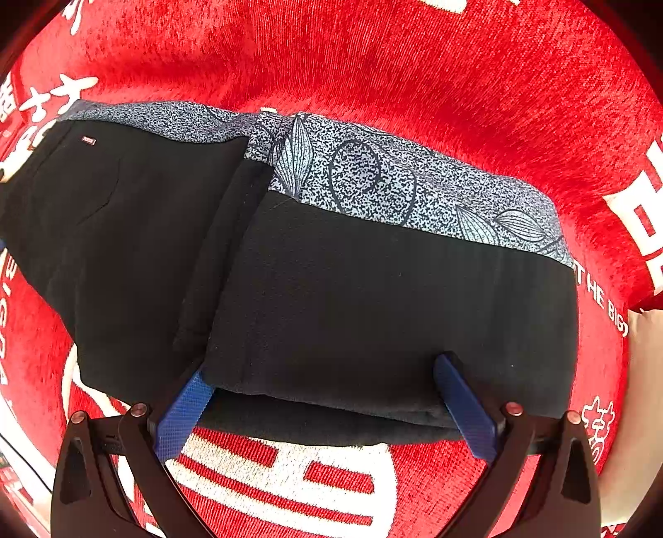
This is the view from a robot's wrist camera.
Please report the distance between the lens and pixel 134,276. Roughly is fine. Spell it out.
thirteen centimetres
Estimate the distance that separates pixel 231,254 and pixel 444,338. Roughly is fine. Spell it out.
thirteen centimetres
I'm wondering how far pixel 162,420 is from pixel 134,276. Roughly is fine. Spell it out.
eleven centimetres
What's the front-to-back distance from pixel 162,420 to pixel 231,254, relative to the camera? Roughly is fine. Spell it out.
eight centimetres
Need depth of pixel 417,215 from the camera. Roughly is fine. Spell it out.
sixteen centimetres
